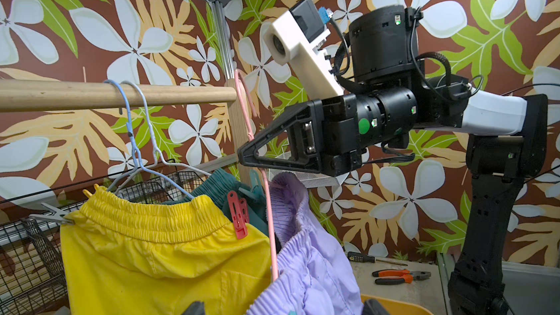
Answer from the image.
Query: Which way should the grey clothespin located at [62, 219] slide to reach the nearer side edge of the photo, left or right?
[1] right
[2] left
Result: 2
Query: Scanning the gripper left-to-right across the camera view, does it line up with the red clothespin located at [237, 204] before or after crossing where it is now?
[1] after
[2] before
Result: 2
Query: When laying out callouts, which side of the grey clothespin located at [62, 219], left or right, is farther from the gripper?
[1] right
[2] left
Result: 2
